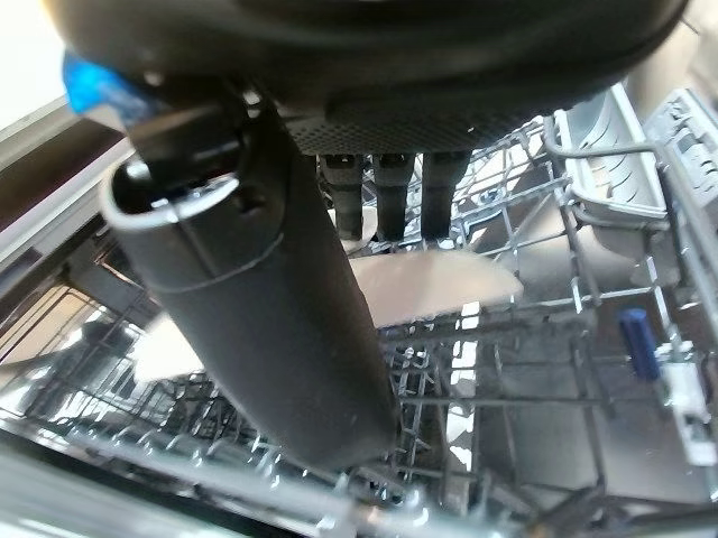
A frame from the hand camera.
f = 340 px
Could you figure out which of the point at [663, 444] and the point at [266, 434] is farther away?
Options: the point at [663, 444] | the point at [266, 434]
the point at [663, 444]

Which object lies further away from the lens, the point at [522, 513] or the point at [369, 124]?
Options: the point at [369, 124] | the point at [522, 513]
the point at [522, 513]

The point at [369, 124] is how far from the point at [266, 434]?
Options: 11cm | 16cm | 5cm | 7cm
7cm

